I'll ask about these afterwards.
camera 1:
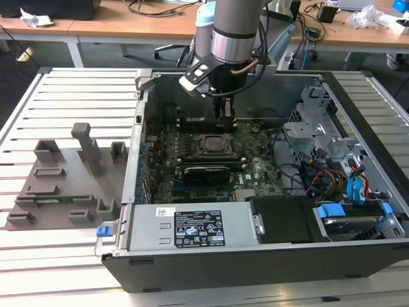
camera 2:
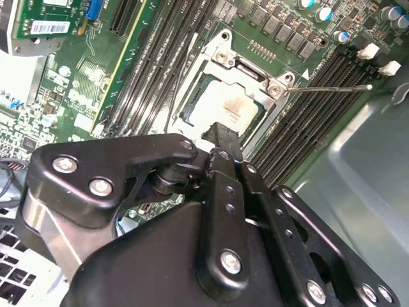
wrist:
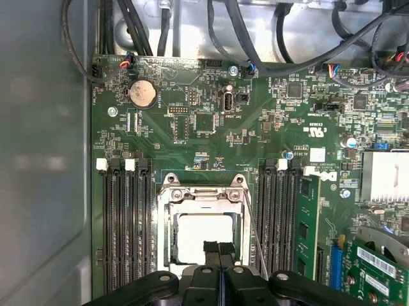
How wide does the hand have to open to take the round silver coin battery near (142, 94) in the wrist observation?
2.0 centimeters
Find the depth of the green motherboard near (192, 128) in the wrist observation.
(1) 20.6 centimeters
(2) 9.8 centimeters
1
